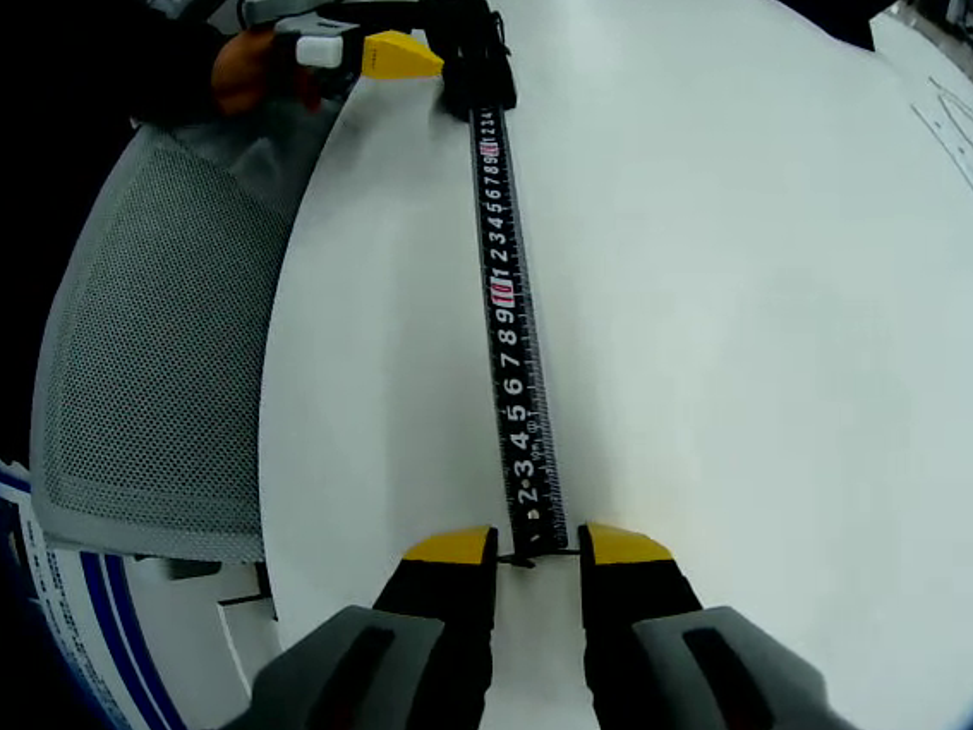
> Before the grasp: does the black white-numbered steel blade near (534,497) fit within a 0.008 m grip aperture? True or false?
False.
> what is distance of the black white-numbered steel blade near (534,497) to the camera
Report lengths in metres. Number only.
0.12
